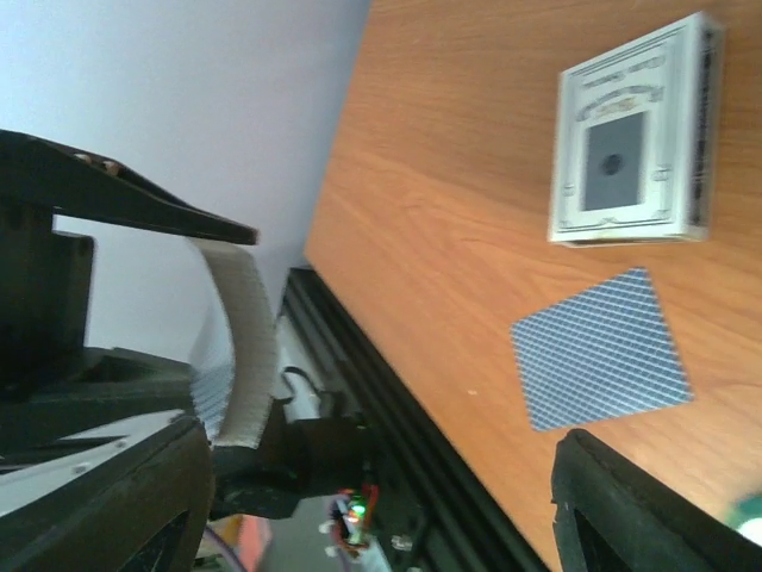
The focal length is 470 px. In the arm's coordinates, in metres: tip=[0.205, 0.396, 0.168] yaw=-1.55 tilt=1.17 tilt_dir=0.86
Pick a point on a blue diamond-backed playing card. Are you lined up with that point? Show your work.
Blue diamond-backed playing card: pixel (597, 356)
Where the gripper would land, going straight down: (386, 450)
Offset right in the picture ≈ -0.062 m (measured in the arm's xy plane; from this camera angle, the point appears right of the landing spot)
Offset up in the picture ≈ 0.027 m
Picture right, in the arm's axes = (cos(yaw), sin(yaw)) = (cos(-1.55), sin(-1.55)) = (0.021, -1.000)
Picture up, in the arm's axes = (-sin(yaw), cos(yaw)) = (1.000, 0.021)
Move = offset right * picture right + offset up * picture up = -0.062 * (0.021, -1.000) + 0.027 * (1.000, 0.021) = (0.026, 0.063) m
Target = tip + move = (0.205, 0.396) + (0.026, 0.063) = (0.231, 0.459) m
Distance to move = sqrt(0.026^2 + 0.063^2) = 0.068 m
Lined up (within 0.02 m)? 0.068 >= 0.02, so no
